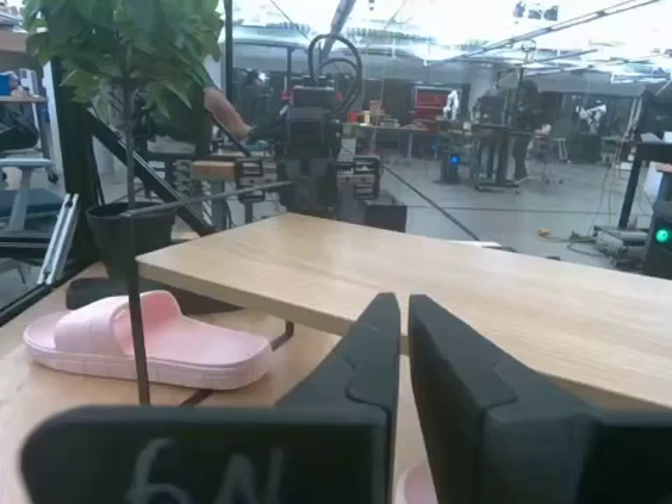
Q1. Suppose the pink slide at (x=205, y=356) leans over sideways onto the pink strap at (x=93, y=328). Which side of the pink slide at (x=205, y=356) should be propped, right or left, camera's view? Format: JSON
A1. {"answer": "left"}

Q2. If the arm must grab whichever item is horizontally nearer the left edge of the image, which does it take, the pink strap at (x=93, y=328) or the pink slide at (x=205, y=356)? Format: JSON
A2. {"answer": "the pink strap"}

